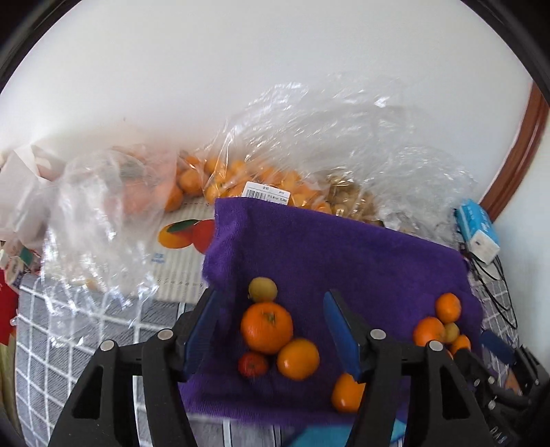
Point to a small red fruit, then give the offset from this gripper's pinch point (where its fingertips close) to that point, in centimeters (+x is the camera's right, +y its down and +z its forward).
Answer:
[253, 364], offset (-1.4, 6.2, 1.1)

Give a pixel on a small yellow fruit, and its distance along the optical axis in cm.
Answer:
(263, 290), 18.2 cm

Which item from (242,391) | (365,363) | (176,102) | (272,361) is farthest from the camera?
(176,102)

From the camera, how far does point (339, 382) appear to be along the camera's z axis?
13.9 centimetres

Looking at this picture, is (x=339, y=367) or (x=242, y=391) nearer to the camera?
(x=242, y=391)

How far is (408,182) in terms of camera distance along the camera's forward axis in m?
0.271

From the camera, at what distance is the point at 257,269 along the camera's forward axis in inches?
8.20

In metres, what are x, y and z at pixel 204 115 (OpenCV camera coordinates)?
(-0.097, -0.179, 0.259)

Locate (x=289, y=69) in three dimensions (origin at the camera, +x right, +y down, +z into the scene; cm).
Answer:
(2.4, -22.5, 21.5)

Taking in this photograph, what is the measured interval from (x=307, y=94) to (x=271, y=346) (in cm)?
24.4

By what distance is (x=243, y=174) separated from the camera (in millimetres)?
255

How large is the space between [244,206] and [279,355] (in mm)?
147

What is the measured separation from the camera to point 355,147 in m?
0.265

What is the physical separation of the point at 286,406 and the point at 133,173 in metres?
0.281

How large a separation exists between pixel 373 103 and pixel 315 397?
277 mm

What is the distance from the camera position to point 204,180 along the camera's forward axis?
0.862 feet

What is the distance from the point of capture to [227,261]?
0.178 metres

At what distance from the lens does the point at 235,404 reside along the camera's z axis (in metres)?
0.113

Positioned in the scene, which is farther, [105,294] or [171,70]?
[171,70]

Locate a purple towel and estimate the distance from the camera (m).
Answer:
(344,254), 0.237 m

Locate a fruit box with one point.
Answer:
(179, 241)
